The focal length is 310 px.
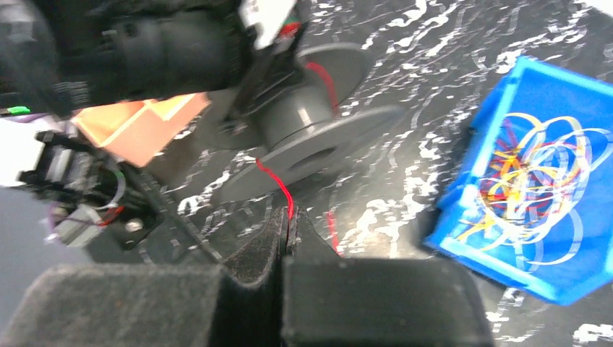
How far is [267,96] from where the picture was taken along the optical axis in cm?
21.8

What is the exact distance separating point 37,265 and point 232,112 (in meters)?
0.46

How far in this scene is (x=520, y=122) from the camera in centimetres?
41.2

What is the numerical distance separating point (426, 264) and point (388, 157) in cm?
44.0

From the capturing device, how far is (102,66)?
0.440ft

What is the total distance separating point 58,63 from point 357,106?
1.348 feet

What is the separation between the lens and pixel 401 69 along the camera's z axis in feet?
1.65

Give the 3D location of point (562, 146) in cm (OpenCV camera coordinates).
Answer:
(32.5, -3.9, 39.5)

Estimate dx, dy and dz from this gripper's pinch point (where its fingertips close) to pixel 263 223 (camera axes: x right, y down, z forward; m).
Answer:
(-0.054, 0.048, 0.296)

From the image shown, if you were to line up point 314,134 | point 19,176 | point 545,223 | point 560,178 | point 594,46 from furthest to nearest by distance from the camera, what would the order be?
point 594,46 → point 560,178 → point 545,223 → point 19,176 → point 314,134

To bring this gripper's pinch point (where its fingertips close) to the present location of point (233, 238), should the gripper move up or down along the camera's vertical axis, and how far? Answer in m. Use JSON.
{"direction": "down", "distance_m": 0.069}

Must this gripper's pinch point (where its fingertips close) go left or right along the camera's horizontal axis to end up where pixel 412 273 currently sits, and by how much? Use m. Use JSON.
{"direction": "right", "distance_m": 0.019}

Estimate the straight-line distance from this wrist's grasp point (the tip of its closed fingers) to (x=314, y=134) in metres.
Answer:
0.09

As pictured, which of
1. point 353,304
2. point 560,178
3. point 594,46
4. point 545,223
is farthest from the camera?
point 594,46

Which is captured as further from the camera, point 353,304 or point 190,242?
point 190,242

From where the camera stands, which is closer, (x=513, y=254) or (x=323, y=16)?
(x=513, y=254)

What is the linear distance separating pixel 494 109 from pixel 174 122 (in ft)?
1.43

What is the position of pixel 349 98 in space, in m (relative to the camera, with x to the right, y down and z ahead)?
(0.067, -0.123, 0.493)

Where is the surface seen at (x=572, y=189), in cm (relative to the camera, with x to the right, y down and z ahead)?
(32.0, 1.6, 37.4)

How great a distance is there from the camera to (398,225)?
0.43 m

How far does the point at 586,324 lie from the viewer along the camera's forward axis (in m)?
0.38

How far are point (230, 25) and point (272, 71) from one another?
0.04 meters

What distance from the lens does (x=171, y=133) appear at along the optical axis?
489 mm

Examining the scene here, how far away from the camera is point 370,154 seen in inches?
18.22

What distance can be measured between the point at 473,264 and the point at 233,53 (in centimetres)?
35.5

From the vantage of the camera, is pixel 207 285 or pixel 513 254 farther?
pixel 513 254

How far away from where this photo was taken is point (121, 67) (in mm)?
139
